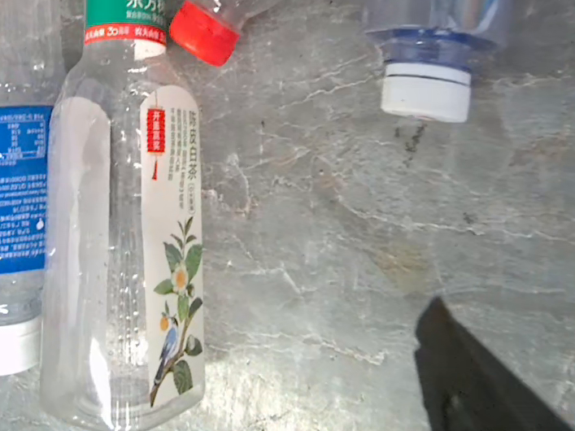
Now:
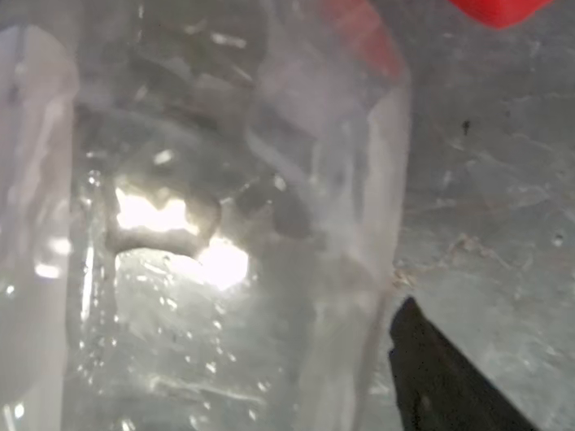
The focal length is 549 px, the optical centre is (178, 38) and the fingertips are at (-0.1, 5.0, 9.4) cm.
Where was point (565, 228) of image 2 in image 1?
[323, 166]
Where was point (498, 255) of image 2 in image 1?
[296, 184]
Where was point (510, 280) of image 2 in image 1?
[305, 197]
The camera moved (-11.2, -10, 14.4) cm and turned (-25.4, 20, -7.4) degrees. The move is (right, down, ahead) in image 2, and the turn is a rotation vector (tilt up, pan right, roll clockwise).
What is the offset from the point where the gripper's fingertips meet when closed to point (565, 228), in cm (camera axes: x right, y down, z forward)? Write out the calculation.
Same point in image 1: (323, 166)
Lens distortion: small
With the camera's turn undone = (323, 166) rotated by (25.4, -20, 7.4) degrees = (124, -79)
Parallax in x = 124 - 565 = -441 px
Pixels from centre = 124 - 178 = -54 px
Depth = (focal length · move right - pixels from centre · move ahead) / parallax = (549 · (-11.2) - (-54) · 14.4) / (-441) = (-6148.8 - (-777.6)) / (-441) = -5371.2 / (-441) = 12.2 cm
Right of the camera ≈ 8.6 cm
Down from the camera ≈ 4.0 cm
From the fingertips = (right, down, depth) - fingertips = (8.6, 4.0, 12.2) - (-0.1, 5.0, 9.4) = (8.7, -1.0, 2.8) cm
Between the fingers? no
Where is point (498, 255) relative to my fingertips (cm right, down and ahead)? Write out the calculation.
Same point in image 1: (296, 184)
Lens distortion: small
With the camera's turn undone = (296, 184) rotated by (25.4, -20, 7.4) degrees = (96, -65)
Parallax in x = 96 - 498 = -402 px
Pixels from centre = 96 - 178 = -82 px
Depth = (focal length · move right - pixels from centre · move ahead) / parallax = (549 · (-11.2) - (-82) · 14.4) / (-402) = (-6148.8 - (-1180.8)) / (-402) = -4968 / (-402) = 12.4 cm
Right of the camera ≈ 7.2 cm
Down from the camera ≈ 4.6 cm
From the fingertips = (right, down, depth) - fingertips = (7.2, 4.6, 12.4) - (-0.1, 5.0, 9.4) = (7.3, -0.4, 3.0) cm
Between the fingers? no
